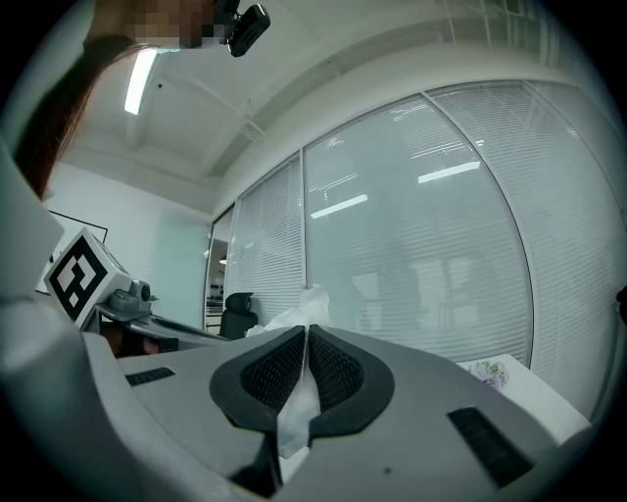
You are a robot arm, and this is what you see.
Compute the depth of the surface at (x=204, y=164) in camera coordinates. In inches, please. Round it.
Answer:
81
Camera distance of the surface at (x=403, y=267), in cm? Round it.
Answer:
56
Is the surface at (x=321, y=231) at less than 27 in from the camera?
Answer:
no
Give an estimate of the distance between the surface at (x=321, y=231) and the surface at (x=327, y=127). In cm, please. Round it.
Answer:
91
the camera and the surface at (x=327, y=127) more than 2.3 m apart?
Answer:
no
